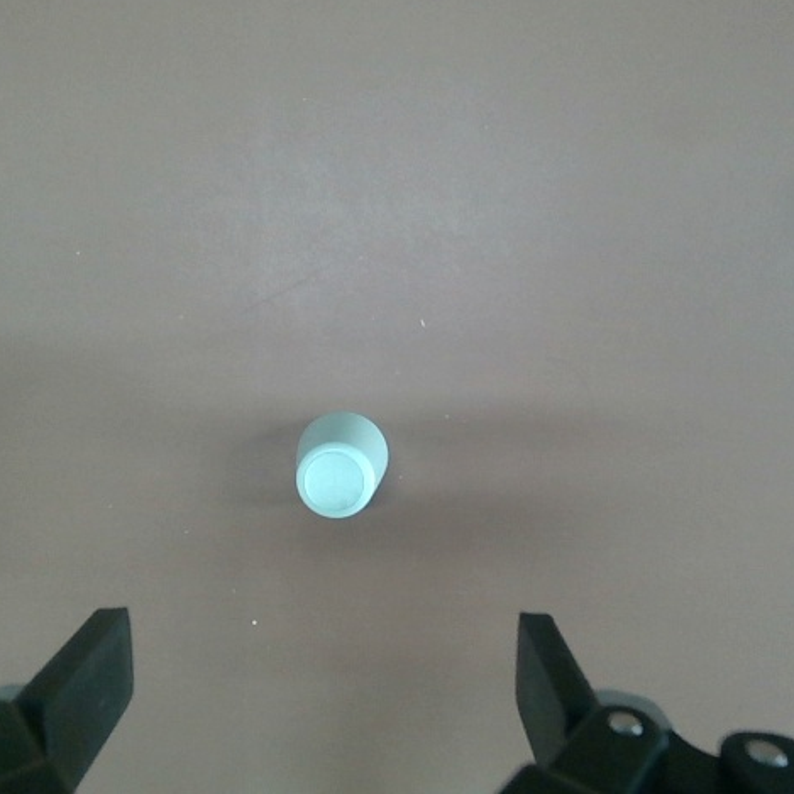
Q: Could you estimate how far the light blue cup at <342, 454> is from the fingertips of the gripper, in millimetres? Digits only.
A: 301
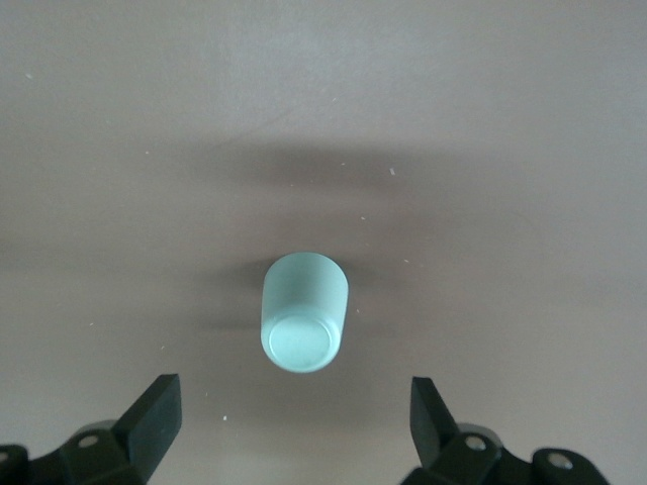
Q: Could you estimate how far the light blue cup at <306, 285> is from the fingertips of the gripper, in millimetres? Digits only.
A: 133
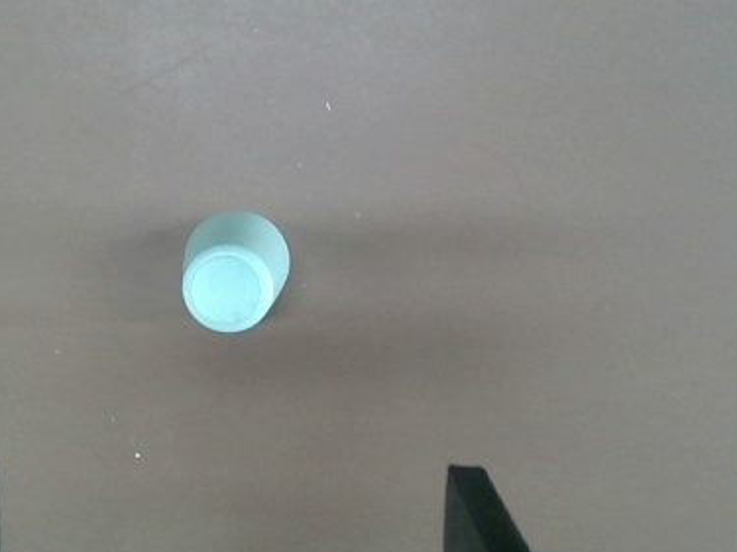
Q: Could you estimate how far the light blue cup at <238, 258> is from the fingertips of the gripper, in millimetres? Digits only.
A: 298
